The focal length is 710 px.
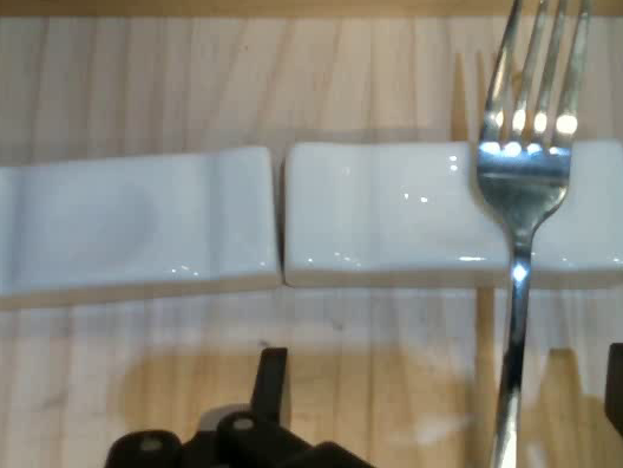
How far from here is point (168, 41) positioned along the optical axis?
249 mm

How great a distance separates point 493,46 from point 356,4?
0.162 feet

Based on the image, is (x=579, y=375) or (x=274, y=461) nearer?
(x=274, y=461)

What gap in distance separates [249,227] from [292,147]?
0.031 m

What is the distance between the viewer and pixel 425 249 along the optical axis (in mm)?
211

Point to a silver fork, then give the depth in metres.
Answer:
(516, 254), 0.211 metres

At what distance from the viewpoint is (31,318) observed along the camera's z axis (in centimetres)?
23.1

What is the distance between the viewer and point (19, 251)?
0.216 meters

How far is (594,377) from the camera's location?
22.2 centimetres

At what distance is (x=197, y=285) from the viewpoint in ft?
0.715

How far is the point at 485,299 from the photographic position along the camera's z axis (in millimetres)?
227

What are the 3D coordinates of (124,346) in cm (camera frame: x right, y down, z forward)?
(-6.0, 3.6, 22.8)

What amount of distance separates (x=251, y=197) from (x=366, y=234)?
0.121ft

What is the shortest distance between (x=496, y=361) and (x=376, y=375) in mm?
37

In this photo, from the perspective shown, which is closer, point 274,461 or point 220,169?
point 274,461

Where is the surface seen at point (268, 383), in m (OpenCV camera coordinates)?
(-0.009, 0.032, 0.154)

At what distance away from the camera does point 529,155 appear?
0.211 m

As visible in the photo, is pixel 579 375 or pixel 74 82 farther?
pixel 74 82
